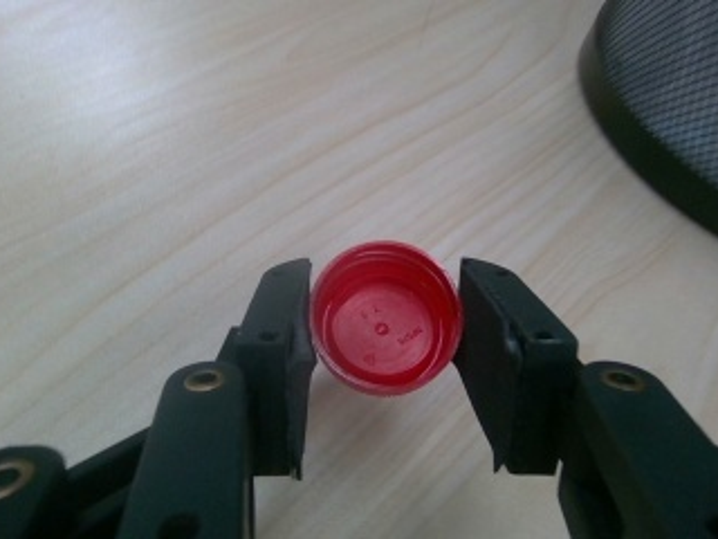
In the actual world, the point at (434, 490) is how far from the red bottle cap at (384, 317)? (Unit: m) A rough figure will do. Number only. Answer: 0.06
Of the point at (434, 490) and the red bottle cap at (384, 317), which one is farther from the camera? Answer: point at (434, 490)
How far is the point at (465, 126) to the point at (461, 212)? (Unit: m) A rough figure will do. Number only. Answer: 0.05
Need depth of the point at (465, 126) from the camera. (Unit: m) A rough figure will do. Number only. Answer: 0.20
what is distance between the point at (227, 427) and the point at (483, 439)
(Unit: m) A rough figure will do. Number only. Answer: 0.10
